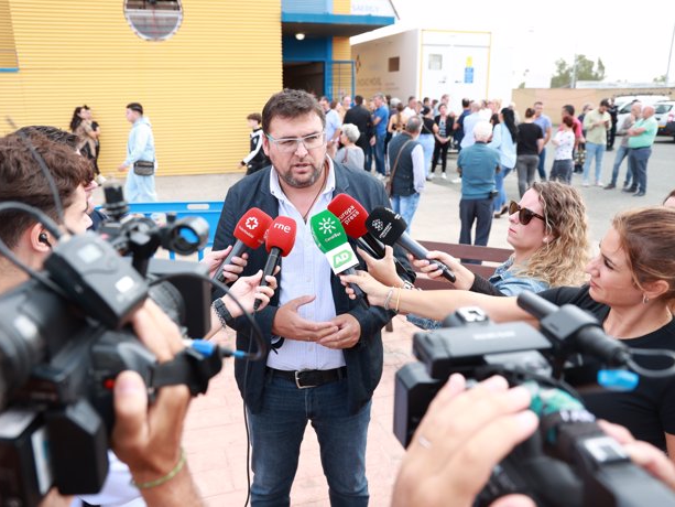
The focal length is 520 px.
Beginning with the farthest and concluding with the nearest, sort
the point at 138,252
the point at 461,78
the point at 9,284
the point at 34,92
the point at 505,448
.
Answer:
1. the point at 461,78
2. the point at 34,92
3. the point at 9,284
4. the point at 138,252
5. the point at 505,448

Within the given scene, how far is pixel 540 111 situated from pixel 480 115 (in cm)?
134

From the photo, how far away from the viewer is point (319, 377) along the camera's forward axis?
96.1 inches

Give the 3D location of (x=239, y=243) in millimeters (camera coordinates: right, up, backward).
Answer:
(-436, 46, -2321)

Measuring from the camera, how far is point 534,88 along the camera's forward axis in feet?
124

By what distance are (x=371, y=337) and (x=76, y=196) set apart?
55.2 inches

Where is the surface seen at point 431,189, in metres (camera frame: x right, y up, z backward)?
(2.24, 1.55, -12.67)

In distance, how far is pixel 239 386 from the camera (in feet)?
8.32

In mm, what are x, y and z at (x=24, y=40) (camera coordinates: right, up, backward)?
(-7203, 4905, -11891)

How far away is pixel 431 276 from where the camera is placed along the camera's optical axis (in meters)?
2.27

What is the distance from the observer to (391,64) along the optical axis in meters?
21.1

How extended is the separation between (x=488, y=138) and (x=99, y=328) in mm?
7118

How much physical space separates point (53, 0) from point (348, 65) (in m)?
8.69

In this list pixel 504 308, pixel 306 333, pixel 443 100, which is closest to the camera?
pixel 504 308

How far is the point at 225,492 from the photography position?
2990 millimetres

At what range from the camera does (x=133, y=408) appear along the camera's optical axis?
91 centimetres

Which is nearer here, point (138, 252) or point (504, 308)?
point (138, 252)

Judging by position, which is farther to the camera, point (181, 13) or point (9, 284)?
point (181, 13)

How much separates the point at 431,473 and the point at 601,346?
1.36 feet

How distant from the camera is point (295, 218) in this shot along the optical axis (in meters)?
2.58

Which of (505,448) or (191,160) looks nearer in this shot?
(505,448)

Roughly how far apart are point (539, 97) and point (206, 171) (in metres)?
29.6

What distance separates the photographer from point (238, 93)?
13.7 metres
